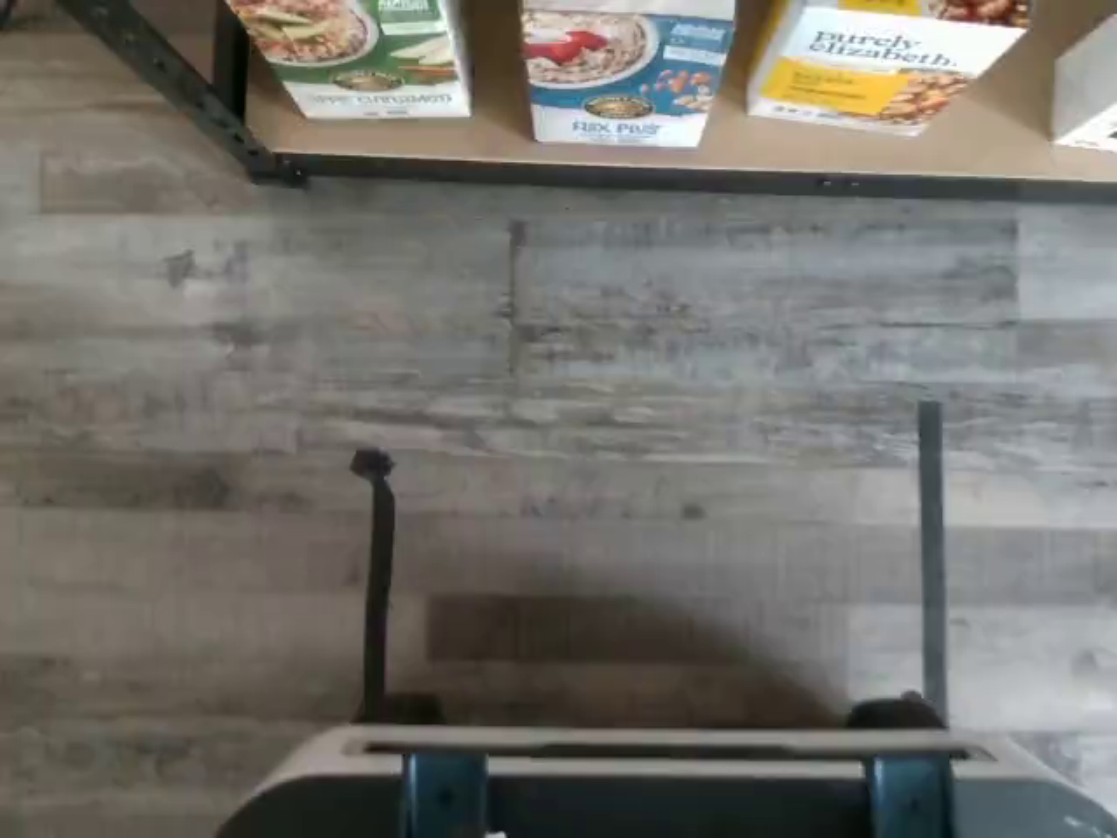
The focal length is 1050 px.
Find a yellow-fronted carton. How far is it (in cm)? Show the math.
Location: (882, 60)
Opposite edges: (754, 68), (990, 68)
Span in pixels = 990 - 754 = 236 px
Real span ≈ 15.7 cm
Depth = focal length × real span / span in pixels = 1050 × 15.7 / 236 = 69.9 cm
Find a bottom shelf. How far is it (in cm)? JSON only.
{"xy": [522, 170], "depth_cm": 84.0}
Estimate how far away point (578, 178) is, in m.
0.860
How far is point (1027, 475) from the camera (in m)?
0.876
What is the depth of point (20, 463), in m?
0.897
